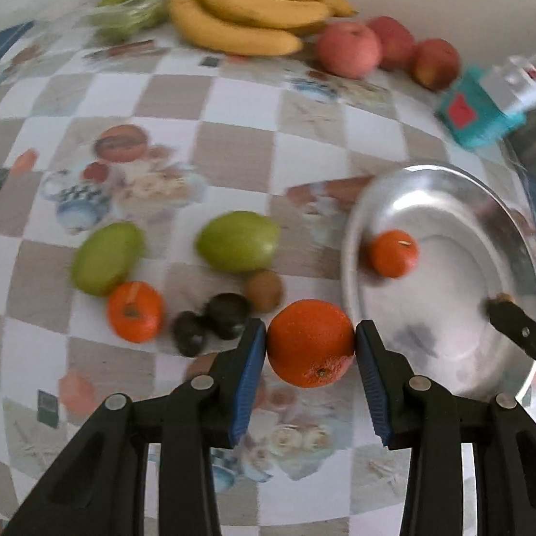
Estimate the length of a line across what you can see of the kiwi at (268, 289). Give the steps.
Real size: about 2.3 cm
Edge pixels: (248, 299), (283, 283)
Size in the image = sqrt((283 - 248)^2 + (299 - 283)^2) = 38 px
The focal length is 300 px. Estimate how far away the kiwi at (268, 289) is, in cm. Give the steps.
Distance from the camera = focal length * real size / size in the image = 300 * 2.3 / 38 = 18.2 cm
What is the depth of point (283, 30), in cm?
25.5
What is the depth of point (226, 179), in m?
0.210
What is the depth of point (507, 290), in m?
0.255
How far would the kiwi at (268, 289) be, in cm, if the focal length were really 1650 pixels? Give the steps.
Distance from the camera = focal length * real size / size in the image = 1650 * 2.3 / 38 = 99.9 cm
